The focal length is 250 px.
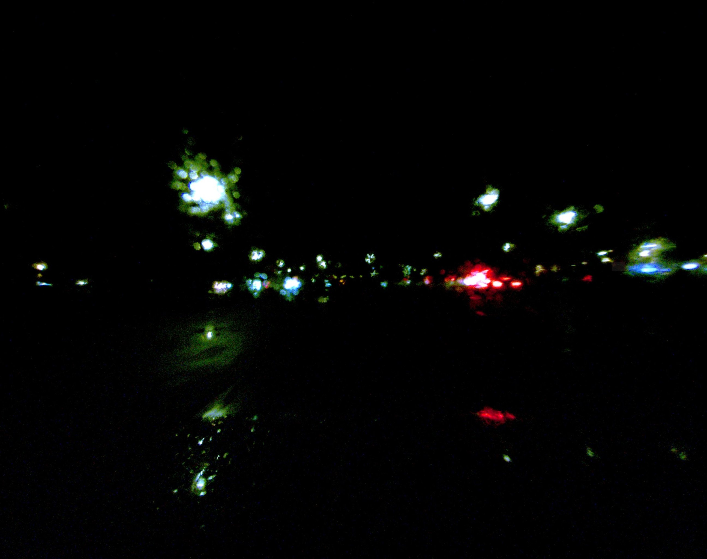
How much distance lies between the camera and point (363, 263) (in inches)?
2483

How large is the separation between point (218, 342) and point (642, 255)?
8908cm

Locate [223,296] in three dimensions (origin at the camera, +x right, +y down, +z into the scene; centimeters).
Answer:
(-1361, 145, 2574)

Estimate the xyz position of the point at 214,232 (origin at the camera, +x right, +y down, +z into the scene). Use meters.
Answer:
(-16.15, -5.71, 28.62)

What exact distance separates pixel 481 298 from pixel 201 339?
9.70 m

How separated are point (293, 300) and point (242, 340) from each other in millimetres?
13663

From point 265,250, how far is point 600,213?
21381 mm

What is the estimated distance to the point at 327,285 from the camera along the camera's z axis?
37.5 m

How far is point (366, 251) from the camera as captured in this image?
203 ft

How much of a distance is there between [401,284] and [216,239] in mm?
23793

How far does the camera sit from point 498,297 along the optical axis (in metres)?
9.60

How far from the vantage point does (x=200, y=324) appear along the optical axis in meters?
9.57

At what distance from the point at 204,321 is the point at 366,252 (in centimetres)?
5314

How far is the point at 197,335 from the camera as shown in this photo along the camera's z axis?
25.6ft

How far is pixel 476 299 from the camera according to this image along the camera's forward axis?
963 cm

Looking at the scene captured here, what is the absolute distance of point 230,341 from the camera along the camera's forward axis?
684 centimetres

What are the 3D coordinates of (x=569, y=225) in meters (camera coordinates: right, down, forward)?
(12.39, -3.26, 14.32)

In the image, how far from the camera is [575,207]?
14.2 metres
